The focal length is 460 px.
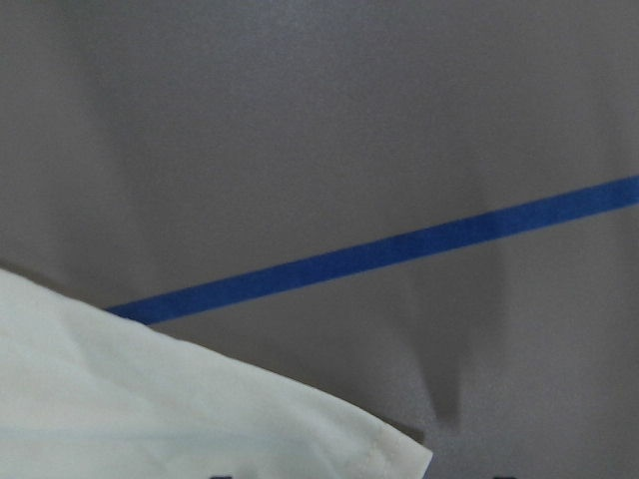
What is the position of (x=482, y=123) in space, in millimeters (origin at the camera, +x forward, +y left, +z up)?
(160, -56, 40)

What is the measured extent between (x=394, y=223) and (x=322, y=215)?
0.085ft

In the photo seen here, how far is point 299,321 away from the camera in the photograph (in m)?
0.171

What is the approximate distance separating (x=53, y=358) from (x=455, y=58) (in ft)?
0.584

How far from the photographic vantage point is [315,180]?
0.163 meters

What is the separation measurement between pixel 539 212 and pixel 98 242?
0.159 metres

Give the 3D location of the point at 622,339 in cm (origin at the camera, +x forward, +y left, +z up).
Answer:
(17.0, -11.1, -3.8)

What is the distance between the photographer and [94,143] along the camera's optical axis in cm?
16.3

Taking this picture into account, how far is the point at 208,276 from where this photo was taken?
0.554 feet

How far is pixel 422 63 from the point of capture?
0.158 m

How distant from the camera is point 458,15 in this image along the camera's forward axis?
6.13 inches

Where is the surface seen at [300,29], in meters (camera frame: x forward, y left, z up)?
(0.157, 0.007, 0.071)

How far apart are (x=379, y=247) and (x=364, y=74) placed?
2.39 inches

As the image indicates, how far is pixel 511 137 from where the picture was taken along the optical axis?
0.161 meters

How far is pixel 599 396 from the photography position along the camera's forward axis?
173 millimetres

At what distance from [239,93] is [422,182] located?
71mm

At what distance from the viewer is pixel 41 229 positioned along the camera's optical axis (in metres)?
0.167

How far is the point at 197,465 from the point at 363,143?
5.30 inches
